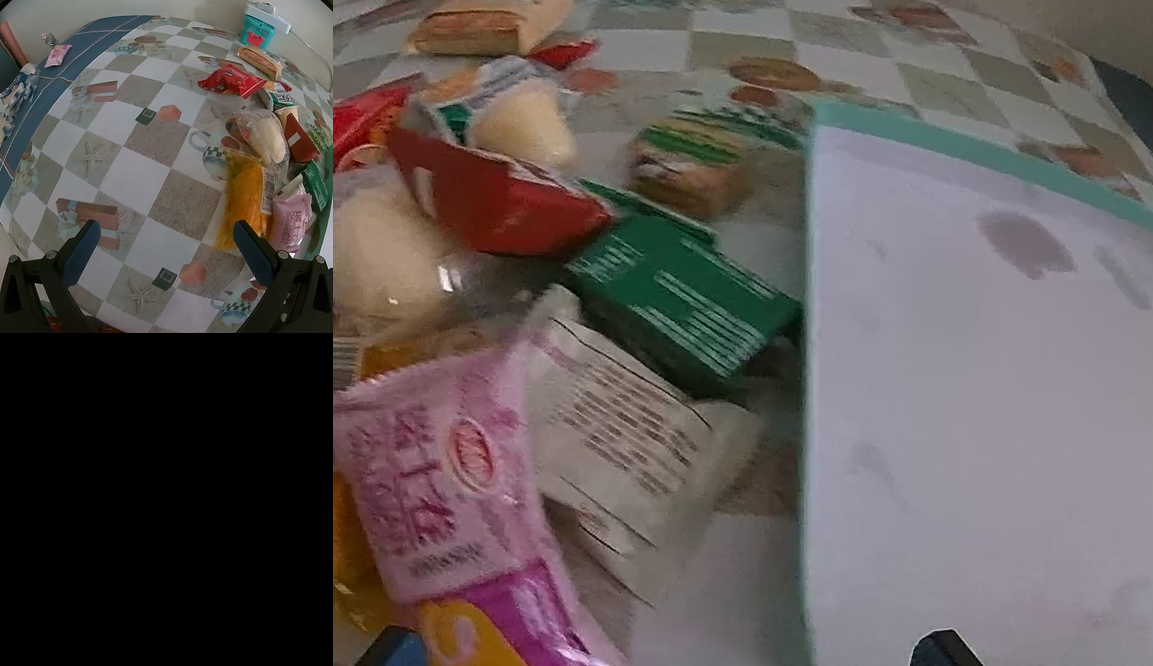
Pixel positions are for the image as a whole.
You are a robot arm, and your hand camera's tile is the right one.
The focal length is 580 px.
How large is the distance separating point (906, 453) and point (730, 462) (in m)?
0.059

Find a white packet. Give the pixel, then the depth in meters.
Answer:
(637, 439), 0.160 meters

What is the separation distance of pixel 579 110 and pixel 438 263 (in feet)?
0.460

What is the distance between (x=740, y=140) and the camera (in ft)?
0.781

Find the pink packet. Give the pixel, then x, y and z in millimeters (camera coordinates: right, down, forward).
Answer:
(467, 495), at (-61, 34, 114)

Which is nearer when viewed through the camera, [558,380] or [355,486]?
[355,486]

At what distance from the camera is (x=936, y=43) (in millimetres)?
386

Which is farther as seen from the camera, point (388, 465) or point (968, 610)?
point (968, 610)

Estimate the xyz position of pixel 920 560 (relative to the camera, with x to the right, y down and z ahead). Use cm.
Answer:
(5.7, 6.7, 16.5)

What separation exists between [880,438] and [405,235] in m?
0.172

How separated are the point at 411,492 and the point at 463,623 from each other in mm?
33

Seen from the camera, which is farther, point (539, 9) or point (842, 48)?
point (842, 48)

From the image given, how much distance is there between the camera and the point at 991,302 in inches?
9.10

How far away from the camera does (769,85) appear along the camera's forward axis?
1.008 ft

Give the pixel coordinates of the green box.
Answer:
[684, 298]

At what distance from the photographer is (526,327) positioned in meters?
0.178

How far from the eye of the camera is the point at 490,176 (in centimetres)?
15.5

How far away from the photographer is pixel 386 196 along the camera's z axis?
17.4 cm

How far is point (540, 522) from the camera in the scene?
126 millimetres

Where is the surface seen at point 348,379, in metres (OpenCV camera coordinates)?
(-0.112, 0.008, 0.138)
